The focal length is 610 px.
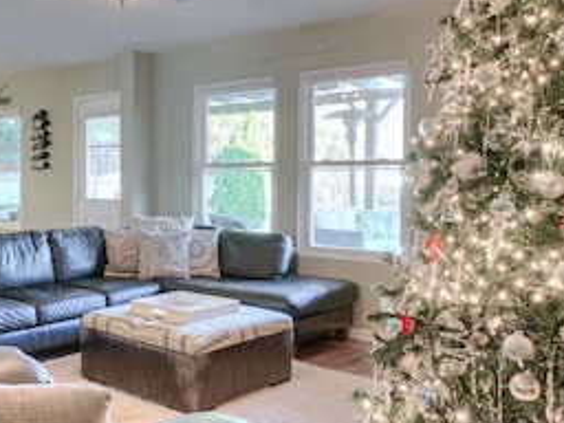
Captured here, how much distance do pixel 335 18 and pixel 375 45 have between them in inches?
15.1

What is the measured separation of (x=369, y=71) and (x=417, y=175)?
325 cm

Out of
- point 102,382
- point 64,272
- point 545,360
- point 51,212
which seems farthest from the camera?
point 51,212

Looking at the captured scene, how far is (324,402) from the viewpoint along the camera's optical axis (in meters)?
3.47

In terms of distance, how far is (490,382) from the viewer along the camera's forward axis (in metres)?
1.62

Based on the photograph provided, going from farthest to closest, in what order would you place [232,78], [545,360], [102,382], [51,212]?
[51,212] > [232,78] > [102,382] > [545,360]

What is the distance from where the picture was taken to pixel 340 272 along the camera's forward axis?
5123mm

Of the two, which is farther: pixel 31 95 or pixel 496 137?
pixel 31 95

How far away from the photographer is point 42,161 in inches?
265

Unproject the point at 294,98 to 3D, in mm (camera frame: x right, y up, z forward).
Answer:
(55, 966, 5267)

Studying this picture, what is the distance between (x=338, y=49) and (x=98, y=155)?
2.84 meters

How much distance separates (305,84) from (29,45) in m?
2.56

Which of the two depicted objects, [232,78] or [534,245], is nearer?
[534,245]

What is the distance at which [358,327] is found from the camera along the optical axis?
502cm

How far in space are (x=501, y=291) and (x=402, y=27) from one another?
3.51 m

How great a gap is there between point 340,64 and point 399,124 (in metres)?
0.67

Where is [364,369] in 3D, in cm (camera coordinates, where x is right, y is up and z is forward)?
(47, -99, 413)

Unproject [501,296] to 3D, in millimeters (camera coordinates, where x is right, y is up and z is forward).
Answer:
(490, -196, 1611)

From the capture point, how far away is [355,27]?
4.95 meters

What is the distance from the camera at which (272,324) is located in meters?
3.62

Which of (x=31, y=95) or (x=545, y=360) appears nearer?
(x=545, y=360)

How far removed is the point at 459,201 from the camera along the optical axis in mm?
1681

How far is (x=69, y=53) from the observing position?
579cm
